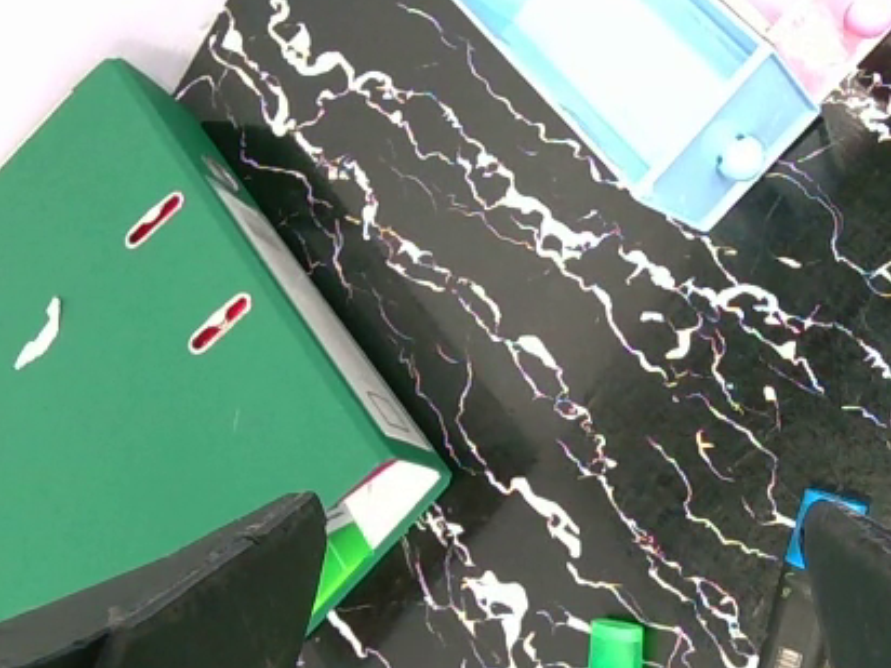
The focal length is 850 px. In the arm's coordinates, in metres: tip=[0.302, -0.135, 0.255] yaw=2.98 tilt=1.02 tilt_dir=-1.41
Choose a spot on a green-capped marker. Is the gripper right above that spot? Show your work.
Green-capped marker: at (617, 640)
Where the gripper would land: (820, 489)
Error right in the image ~ -0.091 m
Error up in the image ~ -0.073 m
Image right, in the arm's axes = (cos(yaw), sin(yaw)) = (cos(2.98), sin(2.98)) = (-0.987, 0.161)
Image up, in the arm's axes = (-sin(yaw), cos(yaw)) = (-0.161, -0.987)
Move = error right * image right + error up * image up = -0.091 * (-0.987, 0.161) + (-0.073) * (-0.161, -0.987) = (0.102, 0.057) m
New position = tip + move = (0.302, -0.135) + (0.102, 0.057) = (0.404, -0.078) m
Distance to move = sqrt(0.102**2 + 0.057**2) = 0.117 m
Lined up (within 0.02 m)? 0.117 >= 0.02, so no
